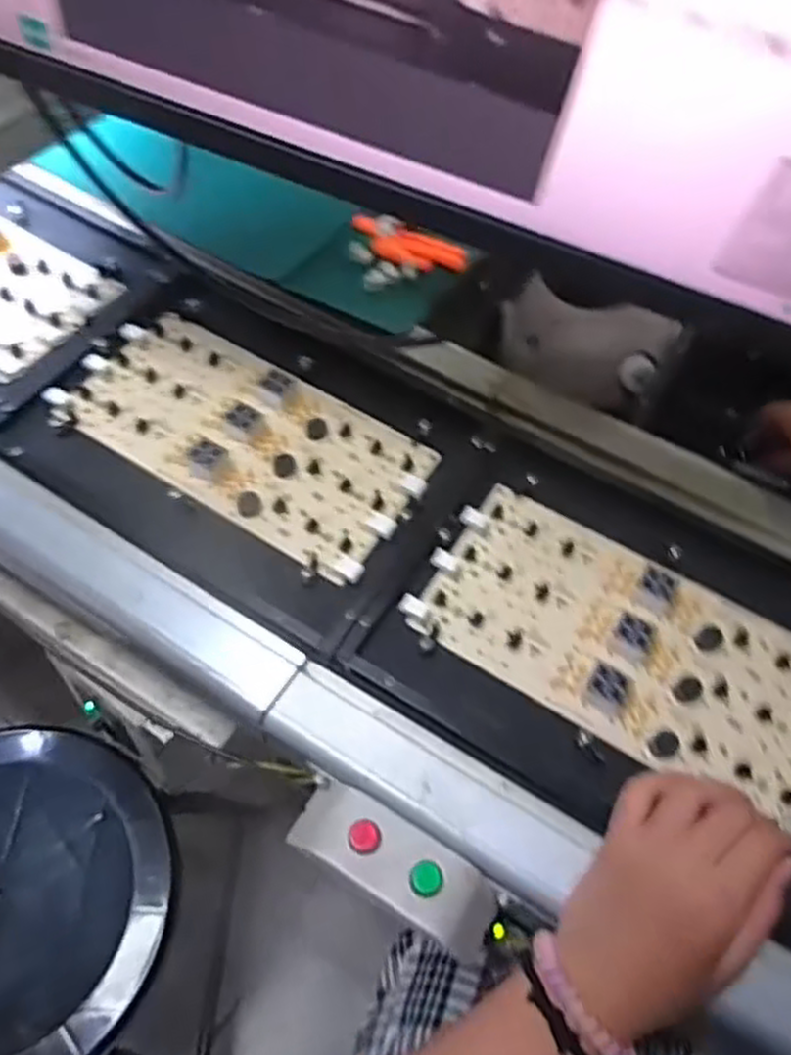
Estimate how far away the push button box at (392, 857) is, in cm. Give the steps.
Endpoints: (306, 804), (488, 927)
Physical span: about 12.0 cm
Span in the image = sqrt((488 - 306)^2 + (927 - 804)^2) = 220 px
Focal length: about 750 px
Distance = focal length * physical span / span in the image = 750 * 12.0 / 220 = 40.9 cm
